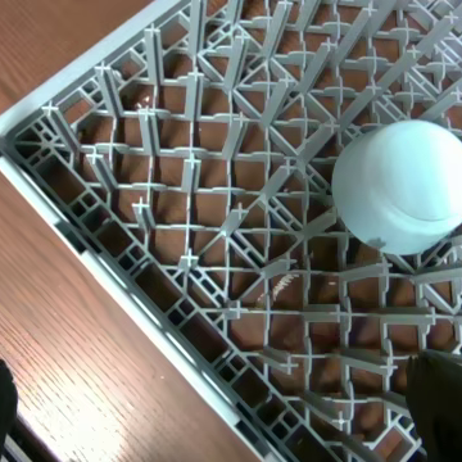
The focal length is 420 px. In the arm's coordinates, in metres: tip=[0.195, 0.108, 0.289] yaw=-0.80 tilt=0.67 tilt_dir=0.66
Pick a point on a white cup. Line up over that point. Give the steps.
White cup: at (404, 175)
Spot straight below the gripper: (175, 340)
Gap right in the picture ≈ 0.178 m
Gap up in the picture ≈ 0.128 m
Picture right, in the arm's axes = (cos(yaw), sin(yaw)) = (cos(-0.80), sin(-0.80)) = (0.697, -0.717)
Picture up, in the arm's axes = (-sin(yaw), cos(yaw)) = (0.717, 0.697)
Move = gap right × picture right + gap up × picture up = 0.178 × (0.697, -0.717) + 0.128 × (0.717, 0.697) = (0.216, -0.038) m
Target = tip + move = (0.195, 0.108) + (0.216, -0.038) = (0.411, 0.070) m
Distance to move = √(0.216² + (-0.038)²) = 0.219 m
Lined up to begin with (within 0.02 m)? 0.219 ≥ 0.02, so no
